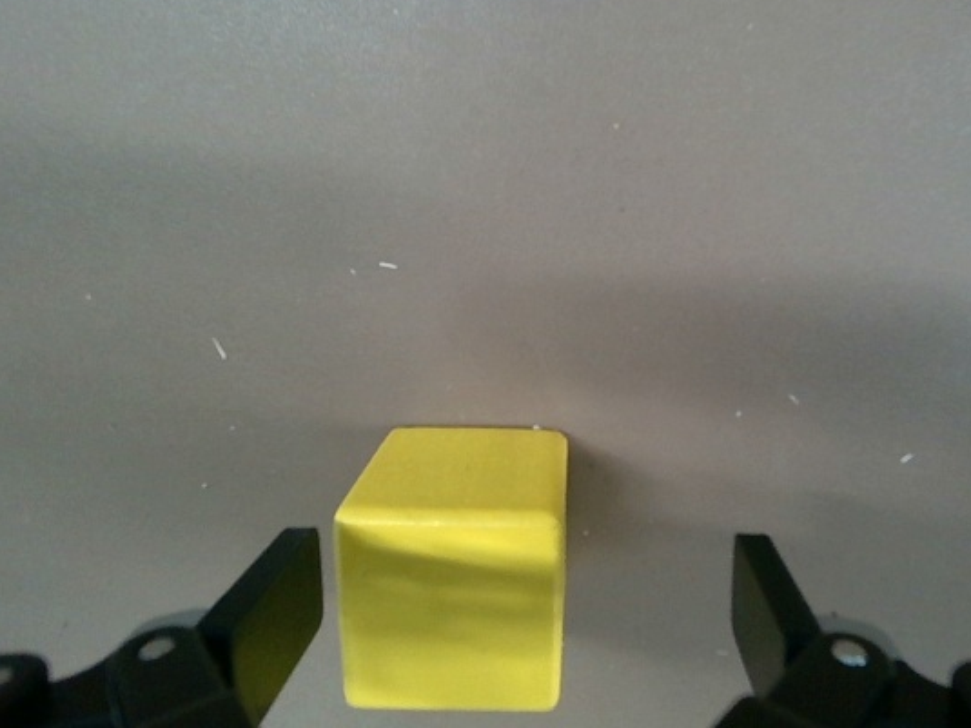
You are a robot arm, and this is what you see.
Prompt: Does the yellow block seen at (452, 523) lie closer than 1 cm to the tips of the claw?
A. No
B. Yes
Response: A

